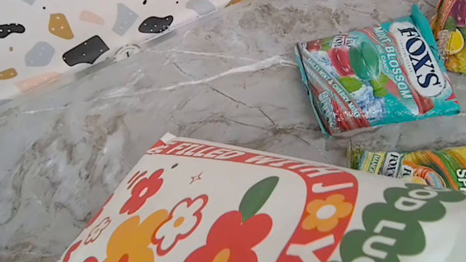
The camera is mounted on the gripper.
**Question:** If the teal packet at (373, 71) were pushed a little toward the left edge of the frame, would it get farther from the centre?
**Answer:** no

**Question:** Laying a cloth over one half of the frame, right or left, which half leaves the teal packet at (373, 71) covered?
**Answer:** right

